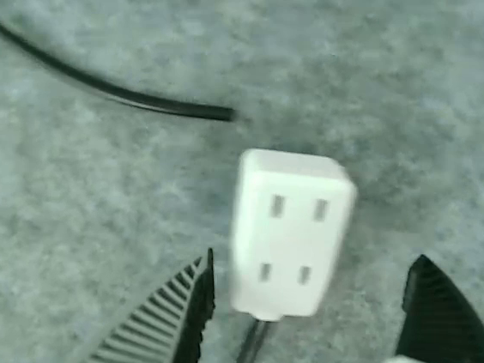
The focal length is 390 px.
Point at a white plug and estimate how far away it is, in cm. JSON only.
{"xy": [294, 200], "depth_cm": 10.6}
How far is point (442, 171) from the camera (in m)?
0.133
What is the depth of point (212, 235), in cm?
13.1
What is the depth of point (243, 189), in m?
0.112
